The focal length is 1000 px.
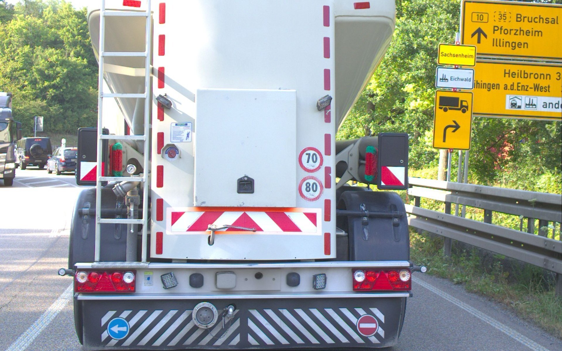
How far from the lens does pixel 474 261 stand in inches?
517

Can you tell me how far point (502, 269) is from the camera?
39.7 feet

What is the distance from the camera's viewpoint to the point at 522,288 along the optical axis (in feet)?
35.9

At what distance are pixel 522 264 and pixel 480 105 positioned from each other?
4687 mm

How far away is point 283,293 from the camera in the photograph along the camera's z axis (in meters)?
7.20

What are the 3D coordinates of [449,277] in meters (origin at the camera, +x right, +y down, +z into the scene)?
(2.11, 1.30, 12.44)

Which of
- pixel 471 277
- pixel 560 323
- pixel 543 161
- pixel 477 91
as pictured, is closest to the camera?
pixel 560 323

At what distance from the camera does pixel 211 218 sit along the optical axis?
7141 millimetres

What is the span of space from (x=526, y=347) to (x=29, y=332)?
4152mm

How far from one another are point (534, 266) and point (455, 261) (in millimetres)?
2885

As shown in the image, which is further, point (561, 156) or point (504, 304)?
point (561, 156)

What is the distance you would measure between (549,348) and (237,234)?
290 centimetres

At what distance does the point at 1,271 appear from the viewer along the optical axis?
12757 mm

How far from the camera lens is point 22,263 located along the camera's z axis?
1363 centimetres

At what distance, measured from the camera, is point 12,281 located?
11941mm

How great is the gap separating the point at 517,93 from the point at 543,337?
378 inches

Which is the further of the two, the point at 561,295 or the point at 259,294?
the point at 561,295

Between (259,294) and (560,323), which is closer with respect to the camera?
(259,294)

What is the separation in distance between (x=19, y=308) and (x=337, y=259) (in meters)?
3.98

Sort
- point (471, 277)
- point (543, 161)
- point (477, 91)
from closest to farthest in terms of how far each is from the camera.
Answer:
1. point (471, 277)
2. point (477, 91)
3. point (543, 161)

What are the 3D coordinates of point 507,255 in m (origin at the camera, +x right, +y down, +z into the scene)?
(2.52, 0.92, 11.07)

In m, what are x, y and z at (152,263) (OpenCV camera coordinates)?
(-0.91, 0.65, 7.16)

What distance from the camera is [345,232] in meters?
8.53
